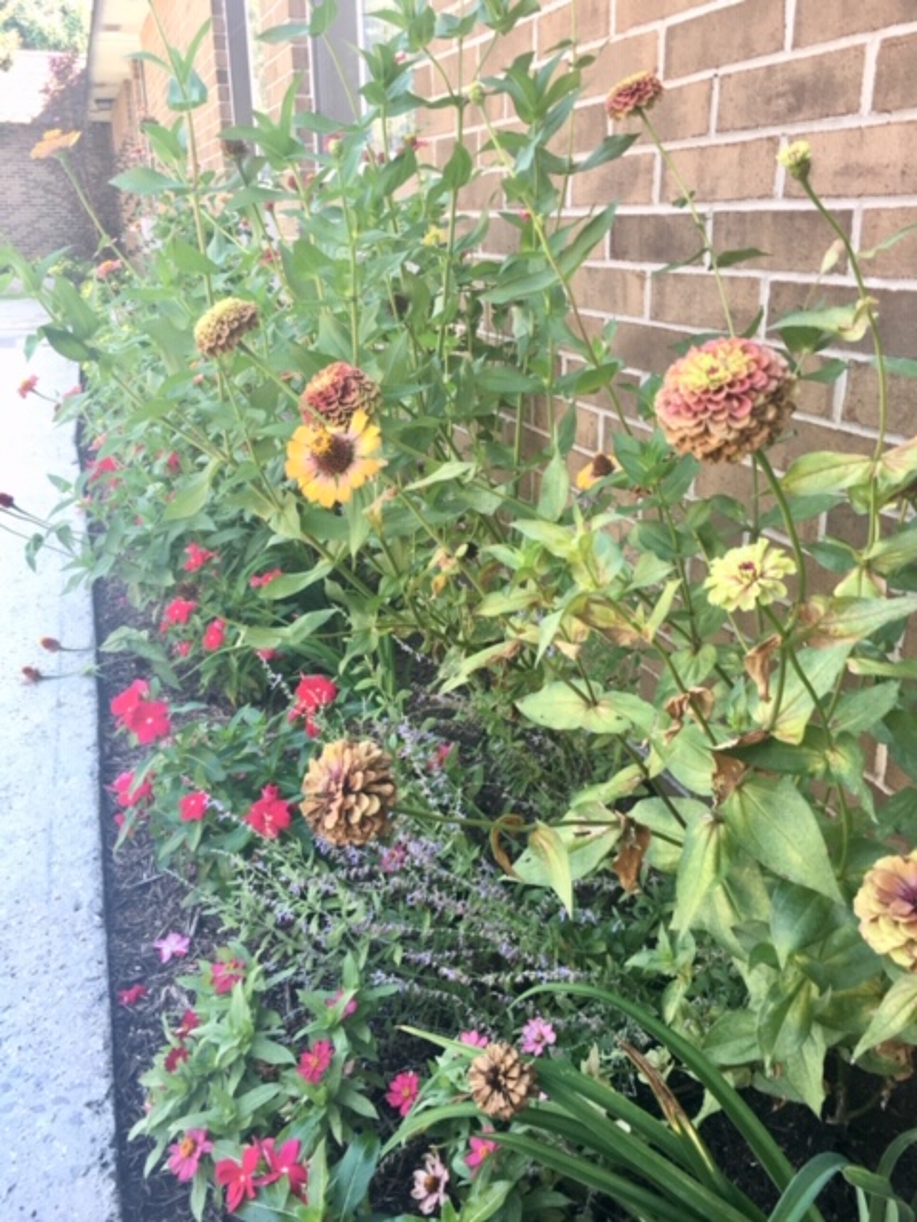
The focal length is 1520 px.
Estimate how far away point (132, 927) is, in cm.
170.4
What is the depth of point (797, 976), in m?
1.05
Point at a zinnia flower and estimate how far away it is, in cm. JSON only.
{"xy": [725, 400], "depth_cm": 87.5}
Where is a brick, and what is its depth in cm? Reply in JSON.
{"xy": [793, 90], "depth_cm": 133.9}
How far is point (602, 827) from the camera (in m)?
1.15
